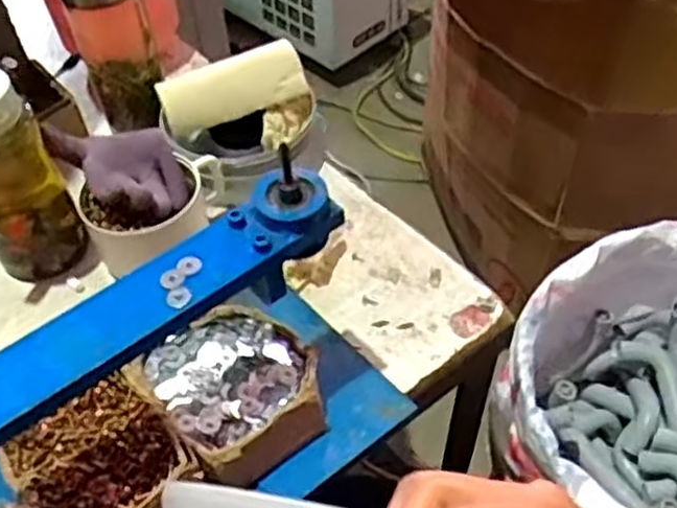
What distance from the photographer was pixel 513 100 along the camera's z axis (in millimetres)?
1103

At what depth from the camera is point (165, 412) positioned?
551mm

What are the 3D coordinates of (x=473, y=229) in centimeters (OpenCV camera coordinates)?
(24.6, -4.3, 139.9)

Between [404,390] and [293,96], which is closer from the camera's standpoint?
[404,390]

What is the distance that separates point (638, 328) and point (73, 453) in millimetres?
720

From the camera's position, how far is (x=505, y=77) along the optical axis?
1088mm

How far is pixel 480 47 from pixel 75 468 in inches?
33.88

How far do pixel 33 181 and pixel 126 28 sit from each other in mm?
201

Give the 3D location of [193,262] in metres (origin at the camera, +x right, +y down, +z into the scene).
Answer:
(-0.092, 0.006, 0.488)

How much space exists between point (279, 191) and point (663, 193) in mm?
812

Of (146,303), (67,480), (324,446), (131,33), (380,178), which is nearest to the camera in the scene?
(146,303)

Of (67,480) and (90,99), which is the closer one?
(67,480)

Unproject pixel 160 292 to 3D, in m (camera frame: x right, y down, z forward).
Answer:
(-0.111, 0.024, 0.475)

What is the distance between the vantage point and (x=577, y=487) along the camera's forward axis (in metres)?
0.677

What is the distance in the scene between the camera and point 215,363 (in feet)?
1.966

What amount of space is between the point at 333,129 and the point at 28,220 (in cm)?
122.7

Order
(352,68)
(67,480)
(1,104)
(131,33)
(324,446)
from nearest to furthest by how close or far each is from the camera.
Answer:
(67,480) < (324,446) < (1,104) < (131,33) < (352,68)

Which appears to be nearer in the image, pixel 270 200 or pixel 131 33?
pixel 270 200

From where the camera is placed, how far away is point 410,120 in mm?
1940

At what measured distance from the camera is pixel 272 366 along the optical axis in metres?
0.592

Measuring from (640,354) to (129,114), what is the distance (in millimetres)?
657

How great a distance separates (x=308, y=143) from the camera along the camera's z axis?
2.808ft

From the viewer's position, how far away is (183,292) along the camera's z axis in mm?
473
